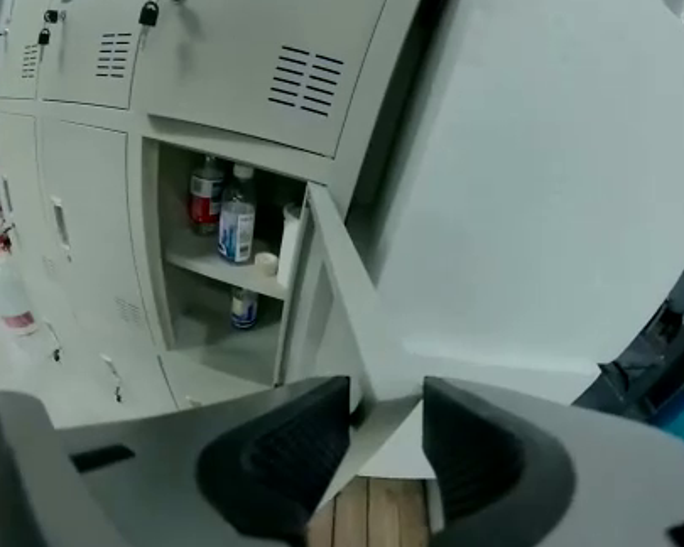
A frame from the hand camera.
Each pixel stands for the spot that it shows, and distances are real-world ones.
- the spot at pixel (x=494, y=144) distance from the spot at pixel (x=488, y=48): 8.4 centimetres.
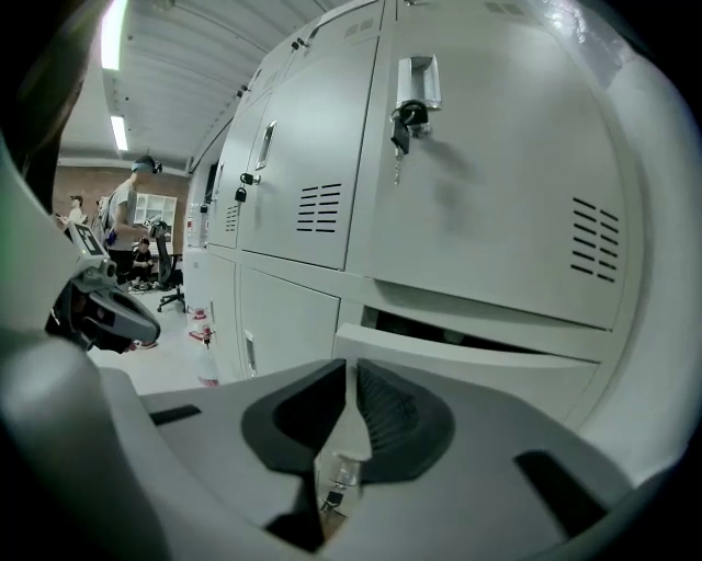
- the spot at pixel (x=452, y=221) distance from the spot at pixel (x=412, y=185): 4.7 centimetres.
